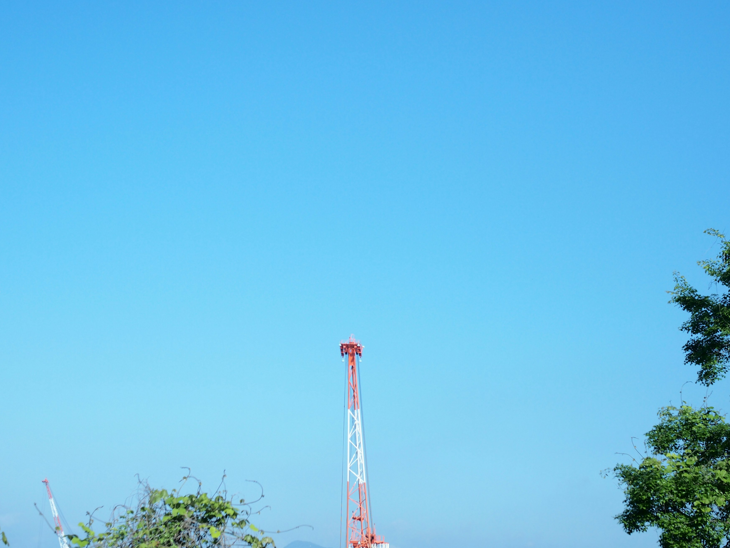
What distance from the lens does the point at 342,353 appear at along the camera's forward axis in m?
51.6

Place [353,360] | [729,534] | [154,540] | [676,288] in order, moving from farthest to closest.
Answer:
1. [353,360]
2. [676,288]
3. [729,534]
4. [154,540]

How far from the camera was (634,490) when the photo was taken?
18.5 meters

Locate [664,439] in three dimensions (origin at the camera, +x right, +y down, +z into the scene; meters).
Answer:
(8.18, 4.52, 19.99)

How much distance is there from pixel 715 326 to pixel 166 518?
1667 centimetres

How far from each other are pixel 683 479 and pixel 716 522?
4.35 ft

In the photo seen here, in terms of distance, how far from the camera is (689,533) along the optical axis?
1768 centimetres

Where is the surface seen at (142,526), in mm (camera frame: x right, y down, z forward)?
(-2816, 3196, 9223)

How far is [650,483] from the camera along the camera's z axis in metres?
18.2

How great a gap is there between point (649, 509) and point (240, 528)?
1278 centimetres

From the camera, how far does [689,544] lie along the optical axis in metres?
17.9

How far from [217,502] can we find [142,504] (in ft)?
3.07

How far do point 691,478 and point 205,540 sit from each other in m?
13.0

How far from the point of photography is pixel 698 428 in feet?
64.6

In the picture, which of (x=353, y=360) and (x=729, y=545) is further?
(x=353, y=360)

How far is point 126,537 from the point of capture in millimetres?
9167

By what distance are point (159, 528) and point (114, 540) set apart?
0.57 m

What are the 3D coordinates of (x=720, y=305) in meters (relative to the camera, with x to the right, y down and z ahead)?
(10.09, 0.89, 20.82)

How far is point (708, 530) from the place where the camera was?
1774 centimetres

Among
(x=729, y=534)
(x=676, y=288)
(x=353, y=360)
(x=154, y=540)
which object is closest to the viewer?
(x=154, y=540)

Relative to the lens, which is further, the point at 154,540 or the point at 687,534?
the point at 687,534

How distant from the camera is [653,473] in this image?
60.0ft

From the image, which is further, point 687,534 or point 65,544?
point 687,534
